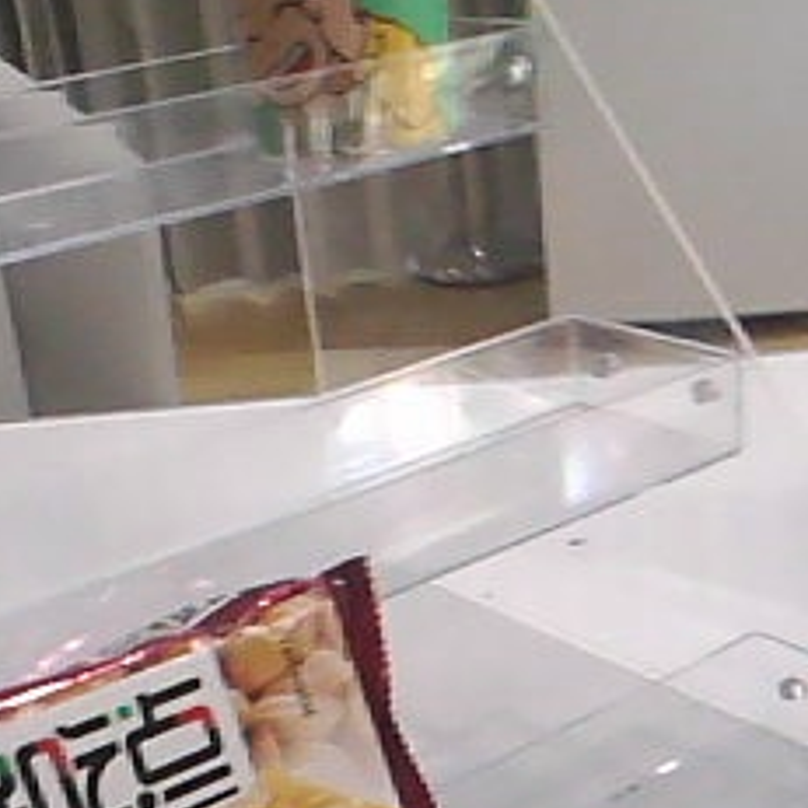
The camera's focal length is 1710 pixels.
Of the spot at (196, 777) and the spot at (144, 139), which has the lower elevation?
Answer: The spot at (196, 777) is lower.
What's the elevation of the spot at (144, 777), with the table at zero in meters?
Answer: Its height is 0.106 metres.
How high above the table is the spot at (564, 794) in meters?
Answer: Its height is 0.000 metres.
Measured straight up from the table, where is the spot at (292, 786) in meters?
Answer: It's 0.090 metres up.
